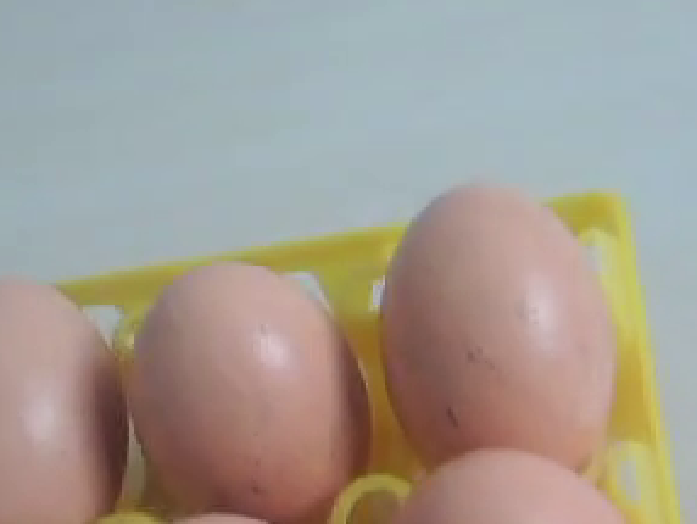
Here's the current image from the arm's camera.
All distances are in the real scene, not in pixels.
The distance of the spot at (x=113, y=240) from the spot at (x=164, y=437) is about 0.137 metres.
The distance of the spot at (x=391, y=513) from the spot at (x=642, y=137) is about 0.139 metres.
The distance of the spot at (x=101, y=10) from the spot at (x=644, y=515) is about 0.271 metres.
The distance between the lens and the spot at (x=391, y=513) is 0.201 metres.
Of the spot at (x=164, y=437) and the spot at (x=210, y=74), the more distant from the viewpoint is the spot at (x=210, y=74).
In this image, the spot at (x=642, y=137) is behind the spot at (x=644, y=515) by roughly 0.115 metres.
